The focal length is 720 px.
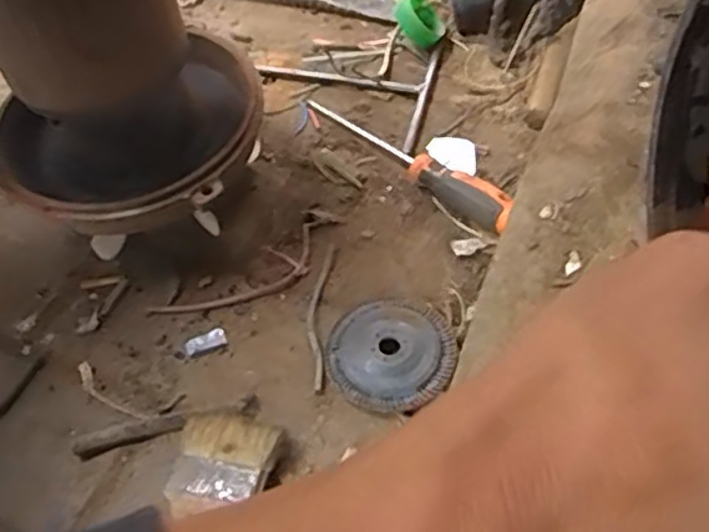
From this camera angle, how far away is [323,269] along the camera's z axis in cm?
59.5

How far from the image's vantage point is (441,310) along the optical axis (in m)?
0.553

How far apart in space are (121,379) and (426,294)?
24.5 cm

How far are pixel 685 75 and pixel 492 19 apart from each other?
1.619ft

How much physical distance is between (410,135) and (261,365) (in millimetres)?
265

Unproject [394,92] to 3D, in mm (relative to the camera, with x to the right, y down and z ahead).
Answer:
(40, -171, 710)

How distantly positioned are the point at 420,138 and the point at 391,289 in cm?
16.6

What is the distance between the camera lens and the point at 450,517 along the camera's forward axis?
0.140 metres

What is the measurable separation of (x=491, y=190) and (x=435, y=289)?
9.4 cm

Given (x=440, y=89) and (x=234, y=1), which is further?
(x=234, y=1)

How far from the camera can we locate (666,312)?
0.163 meters

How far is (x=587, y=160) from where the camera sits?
0.432 meters

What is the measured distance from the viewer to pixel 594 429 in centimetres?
15.0

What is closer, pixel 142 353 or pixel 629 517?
pixel 629 517

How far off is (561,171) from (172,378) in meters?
0.321

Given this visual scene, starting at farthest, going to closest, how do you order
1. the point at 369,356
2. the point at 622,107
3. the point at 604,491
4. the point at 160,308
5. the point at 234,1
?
the point at 234,1, the point at 160,308, the point at 369,356, the point at 622,107, the point at 604,491

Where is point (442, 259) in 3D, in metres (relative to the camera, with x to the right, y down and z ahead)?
(0.073, -0.005, 0.592)

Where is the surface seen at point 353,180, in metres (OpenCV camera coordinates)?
(-0.001, -0.078, 0.649)

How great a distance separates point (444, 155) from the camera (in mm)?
638

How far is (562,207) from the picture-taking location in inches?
16.30

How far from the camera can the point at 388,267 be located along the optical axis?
1.943 ft

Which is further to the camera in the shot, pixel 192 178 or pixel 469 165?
pixel 469 165

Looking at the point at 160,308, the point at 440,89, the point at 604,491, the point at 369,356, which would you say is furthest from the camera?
the point at 440,89
